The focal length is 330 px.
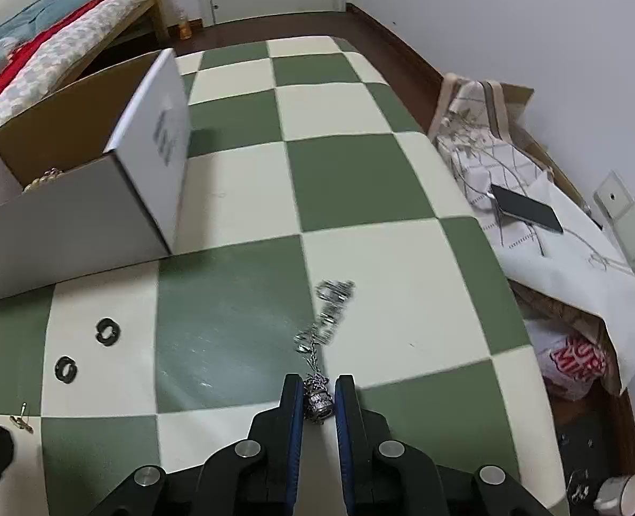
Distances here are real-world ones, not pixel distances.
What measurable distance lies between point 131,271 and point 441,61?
1.254 m

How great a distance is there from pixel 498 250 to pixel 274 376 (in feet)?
1.470

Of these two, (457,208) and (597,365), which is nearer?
(457,208)

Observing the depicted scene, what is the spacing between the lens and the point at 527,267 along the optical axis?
41.6 cm

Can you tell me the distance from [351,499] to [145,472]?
0.158 feet

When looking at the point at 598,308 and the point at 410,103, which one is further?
the point at 410,103

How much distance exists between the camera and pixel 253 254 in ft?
0.512

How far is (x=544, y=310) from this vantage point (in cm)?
43.5

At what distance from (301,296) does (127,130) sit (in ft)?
0.341

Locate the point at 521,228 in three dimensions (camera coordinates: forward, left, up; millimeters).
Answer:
(474, -340, 60)

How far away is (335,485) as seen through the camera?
101mm

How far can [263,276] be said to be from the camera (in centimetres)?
15.0

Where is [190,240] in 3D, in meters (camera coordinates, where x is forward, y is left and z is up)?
(0.161, 0.065, 0.010)

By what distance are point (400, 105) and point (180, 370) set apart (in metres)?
0.236

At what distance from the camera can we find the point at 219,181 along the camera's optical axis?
0.185m

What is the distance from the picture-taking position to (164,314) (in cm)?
13.9

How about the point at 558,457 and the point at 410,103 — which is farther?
the point at 410,103

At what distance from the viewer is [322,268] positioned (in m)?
0.152

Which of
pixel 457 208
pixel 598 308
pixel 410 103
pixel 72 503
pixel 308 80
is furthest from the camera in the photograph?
pixel 410 103

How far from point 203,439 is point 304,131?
19.0 centimetres

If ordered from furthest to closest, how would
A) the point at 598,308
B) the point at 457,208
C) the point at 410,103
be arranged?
the point at 410,103 → the point at 598,308 → the point at 457,208

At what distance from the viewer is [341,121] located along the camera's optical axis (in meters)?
0.218

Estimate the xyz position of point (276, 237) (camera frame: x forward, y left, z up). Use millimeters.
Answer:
(162, 20, 10)
